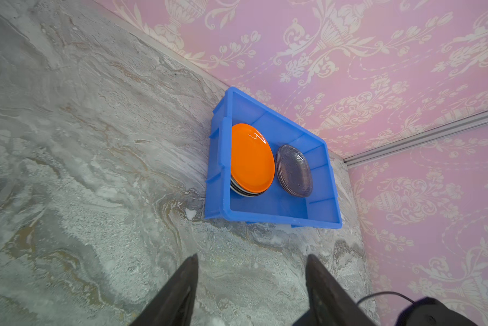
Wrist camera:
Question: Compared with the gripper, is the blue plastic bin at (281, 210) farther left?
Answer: no

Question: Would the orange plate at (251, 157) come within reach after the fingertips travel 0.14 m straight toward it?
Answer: no

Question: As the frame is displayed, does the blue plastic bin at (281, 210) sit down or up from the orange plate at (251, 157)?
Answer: down

